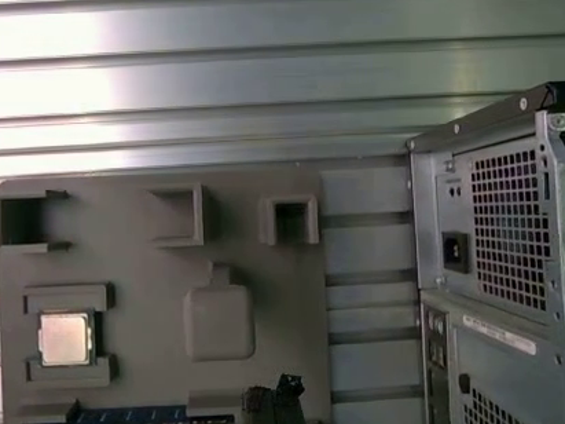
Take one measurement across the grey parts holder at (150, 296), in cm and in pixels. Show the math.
Actual size: about 21.7 cm
Opposite edges: (2, 338), (326, 323)
Size in pixels = sqrt((326 - 2)^2 + (338 - 323)^2) = 324 px
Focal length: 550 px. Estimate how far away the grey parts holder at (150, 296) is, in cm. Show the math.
Depth = focal length * actual size / size in pixels = 550 * 21.7 / 324 = 36.8 cm
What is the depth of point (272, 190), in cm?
37.1
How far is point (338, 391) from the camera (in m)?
0.37
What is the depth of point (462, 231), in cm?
32.7
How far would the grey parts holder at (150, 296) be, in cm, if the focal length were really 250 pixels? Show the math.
Depth = focal length * actual size / size in pixels = 250 * 21.7 / 324 = 16.7 cm
